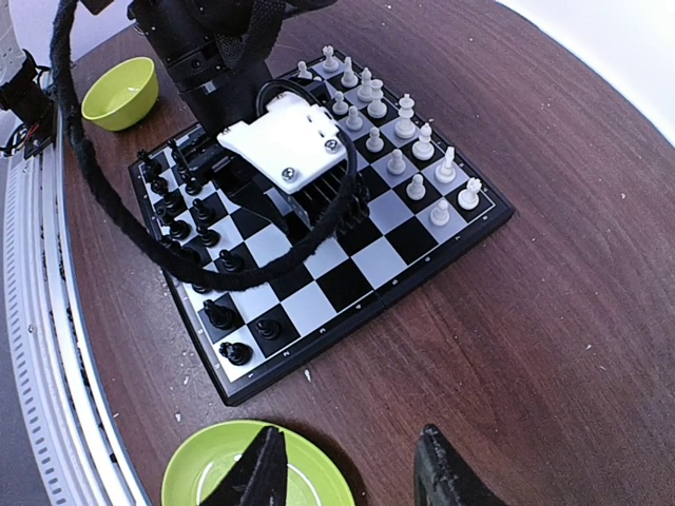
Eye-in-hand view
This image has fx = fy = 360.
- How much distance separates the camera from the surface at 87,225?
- 13.3 inches
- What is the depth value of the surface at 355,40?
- 16.3 inches
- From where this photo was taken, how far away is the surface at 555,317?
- 10.2 inches
